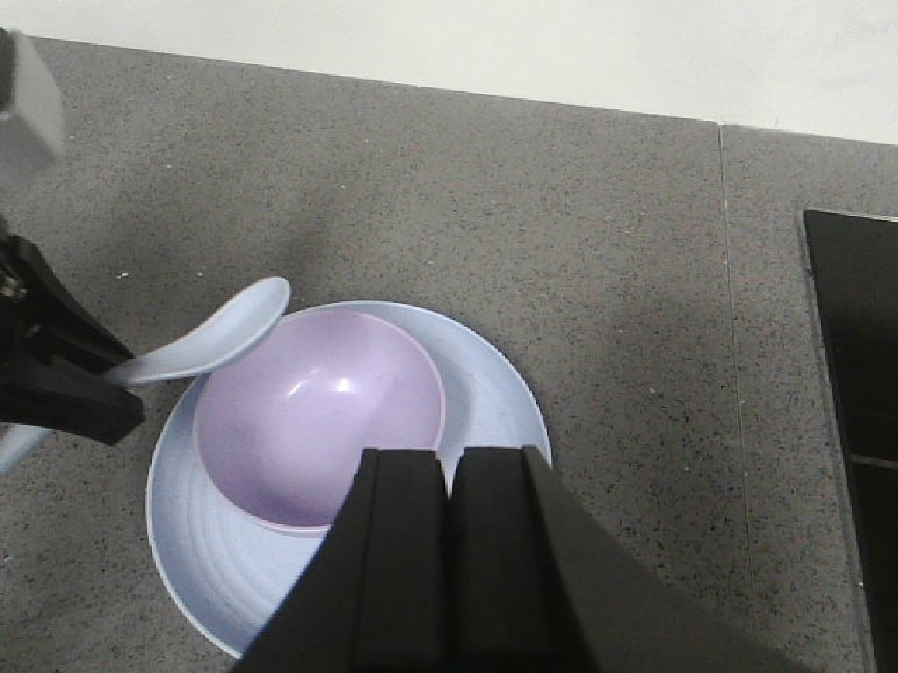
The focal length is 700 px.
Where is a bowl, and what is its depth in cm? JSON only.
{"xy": [338, 384], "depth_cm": 42.6}
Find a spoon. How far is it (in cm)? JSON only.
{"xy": [247, 316], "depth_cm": 31.8}
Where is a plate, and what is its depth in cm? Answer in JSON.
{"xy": [229, 568], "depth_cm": 36.5}
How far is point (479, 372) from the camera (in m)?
0.429
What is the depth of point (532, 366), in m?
0.458
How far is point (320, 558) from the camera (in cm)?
8.4
